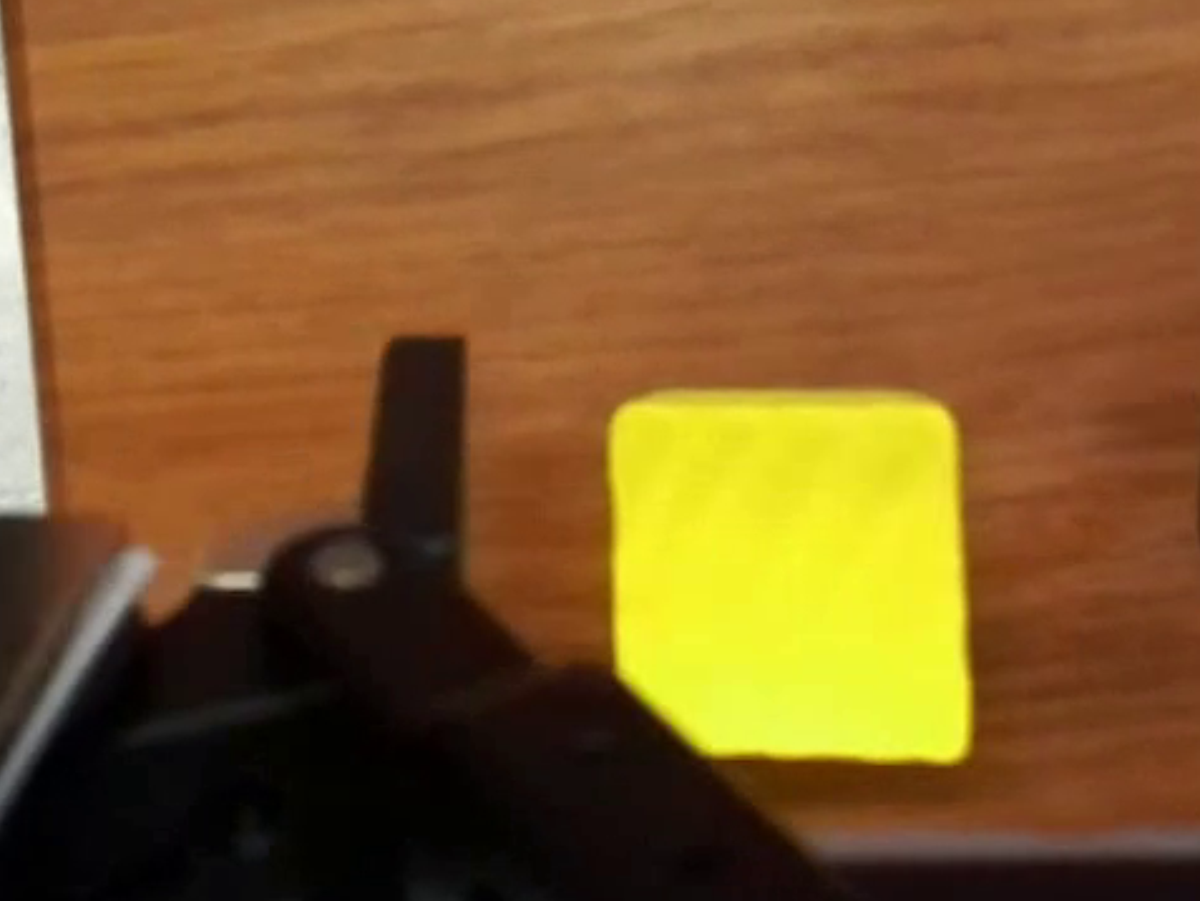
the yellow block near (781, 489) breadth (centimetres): 3
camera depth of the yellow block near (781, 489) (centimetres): 17
